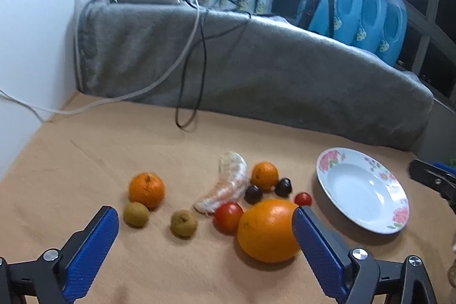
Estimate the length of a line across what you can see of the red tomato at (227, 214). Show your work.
Actual size ≈ 3.6 cm
Edge pixels: (221, 233), (233, 201)
Size in the image = sqrt((233 - 221)^2 + (233 - 201)^2) = 34 px
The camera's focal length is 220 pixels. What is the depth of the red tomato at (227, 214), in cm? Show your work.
Distance = focal length * actual size / size in the image = 220 * 3.6 / 34 = 23.3 cm
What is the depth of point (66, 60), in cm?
34.4
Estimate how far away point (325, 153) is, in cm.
32.0
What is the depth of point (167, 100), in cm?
41.7
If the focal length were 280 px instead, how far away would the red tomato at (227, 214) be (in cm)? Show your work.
Distance = focal length * actual size / size in the image = 280 * 3.6 / 34 = 29.6 cm
